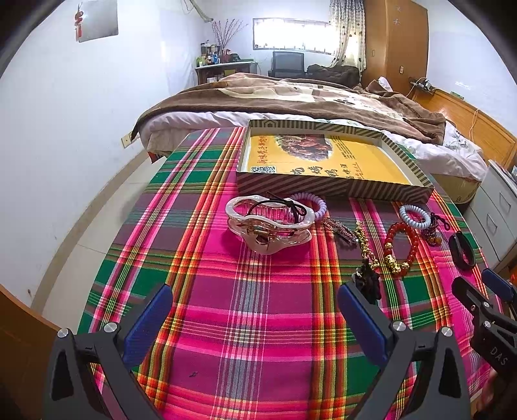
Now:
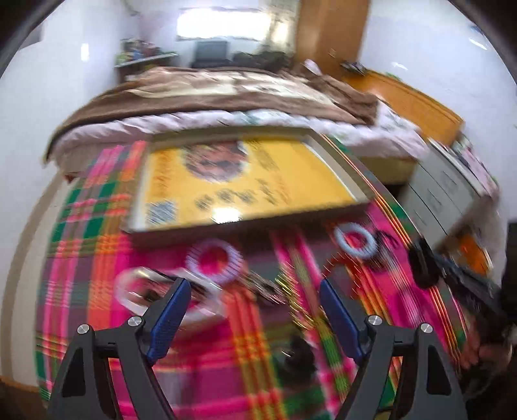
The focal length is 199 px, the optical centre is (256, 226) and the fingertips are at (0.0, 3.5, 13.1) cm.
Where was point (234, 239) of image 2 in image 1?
[322, 197]
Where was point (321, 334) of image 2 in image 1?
[384, 275]
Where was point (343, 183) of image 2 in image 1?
[408, 178]
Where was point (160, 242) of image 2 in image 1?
[262, 190]
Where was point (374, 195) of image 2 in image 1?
[432, 190]
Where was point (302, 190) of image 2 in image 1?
[374, 176]
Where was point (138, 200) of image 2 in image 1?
[242, 163]
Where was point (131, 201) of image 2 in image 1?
[236, 162]
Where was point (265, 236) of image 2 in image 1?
[346, 201]
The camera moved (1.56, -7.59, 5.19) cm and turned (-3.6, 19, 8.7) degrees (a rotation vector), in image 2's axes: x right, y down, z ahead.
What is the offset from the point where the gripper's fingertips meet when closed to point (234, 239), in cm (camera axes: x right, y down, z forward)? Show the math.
In image 1: (322, 197)
Lens distortion: small
Without the rotation = (322, 197) rotated by (3.6, -19, -8.7) degrees = (248, 181)
Parallax in y = 181 − 239 = -58 px
Pixels from centre = 181 − 226 = -45 px
Depth = (focal length × move down − pixels from centre × move ahead) / parallax = (199 × (-7.59) − (-45) × 5.19) / (-58) = (-1510.41 − (-233.55)) / (-58) = -1276.86 / (-58) = 22.0 cm
Right of the camera = (x − centre x) × depth / focal length = (234 − 256) × 22.0 / 199 = -2.4 cm
Down from the camera = (y − centre y) × depth / focal length = (239 − 226) × 22.0 / 199 = 1.4 cm
Offset = (right, down, depth) − fingertips = (-2.4, 1.4, 22.0) − (0.0, 3.5, 13.1) = (-2.4, -2.1, 8.9) cm
Between the fingers? no
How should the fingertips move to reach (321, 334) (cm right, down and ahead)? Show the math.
In image 1: (384, 275)
Lens distortion: too large to triangulate
Depth by eye ≈ 15.7 cm
Right of the camera ≈ 6.0 cm
Down from the camera ≈ 10.0 cm
Offset = (right, down, depth) − fingertips = (6.0, 10.0, 15.7) − (0.0, 3.5, 13.1) = (6.0, 6.5, 2.6) cm
Between the fingers? no
